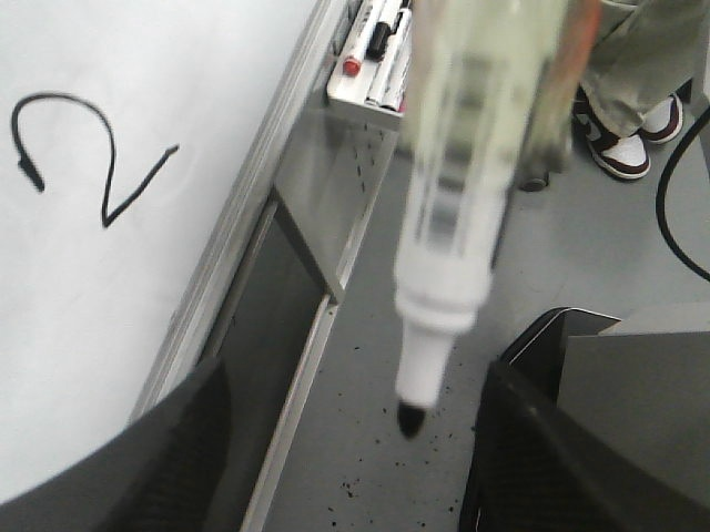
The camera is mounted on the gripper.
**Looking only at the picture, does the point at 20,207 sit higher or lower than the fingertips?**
higher

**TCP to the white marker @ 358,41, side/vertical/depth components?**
0.4 in right / 2.7 in up / 17.0 in forward

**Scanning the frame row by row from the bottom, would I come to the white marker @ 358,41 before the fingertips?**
no

